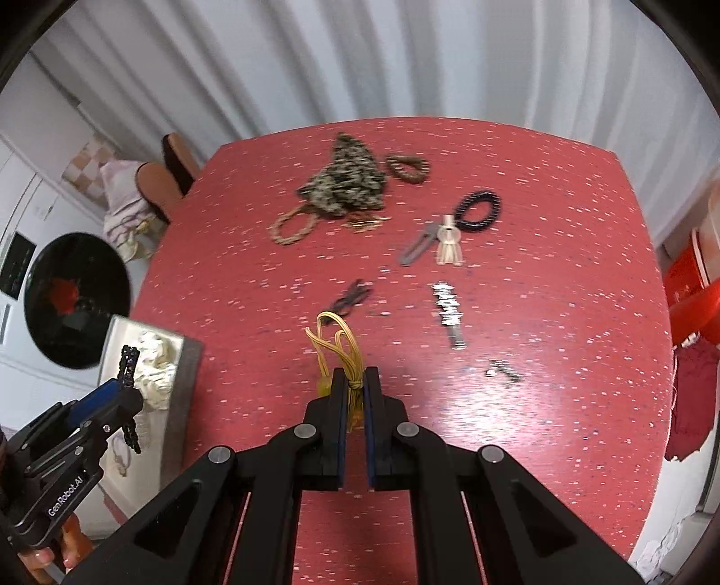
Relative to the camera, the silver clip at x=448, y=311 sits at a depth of 23.2 cm.
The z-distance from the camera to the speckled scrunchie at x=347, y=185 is 27.7 cm.
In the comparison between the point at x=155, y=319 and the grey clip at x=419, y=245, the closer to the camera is the grey clip at x=419, y=245.
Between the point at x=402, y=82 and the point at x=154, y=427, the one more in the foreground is the point at x=154, y=427.
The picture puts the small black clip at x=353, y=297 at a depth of 26.6 cm.
